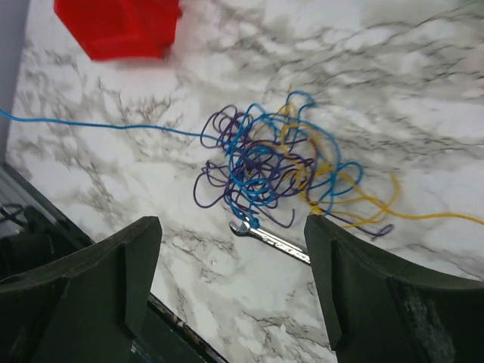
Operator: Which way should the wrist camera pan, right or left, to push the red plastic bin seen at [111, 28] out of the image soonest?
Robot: Right
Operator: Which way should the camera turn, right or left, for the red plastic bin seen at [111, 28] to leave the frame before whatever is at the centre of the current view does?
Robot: Right
